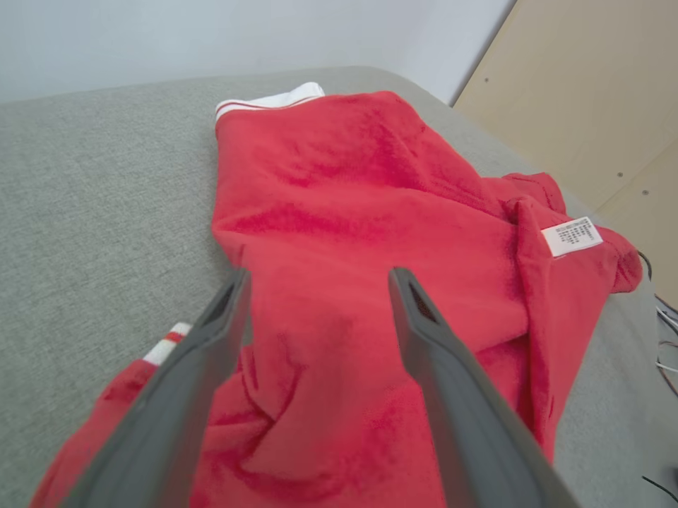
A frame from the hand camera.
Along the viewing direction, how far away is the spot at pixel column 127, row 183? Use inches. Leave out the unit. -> 7.7
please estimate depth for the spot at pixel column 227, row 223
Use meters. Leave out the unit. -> 0.176
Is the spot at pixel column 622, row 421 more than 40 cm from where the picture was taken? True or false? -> False
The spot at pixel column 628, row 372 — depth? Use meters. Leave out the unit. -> 0.272
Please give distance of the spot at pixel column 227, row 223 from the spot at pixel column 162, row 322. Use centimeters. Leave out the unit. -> 5.7
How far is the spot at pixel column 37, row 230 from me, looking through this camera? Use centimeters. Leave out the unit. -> 15.4
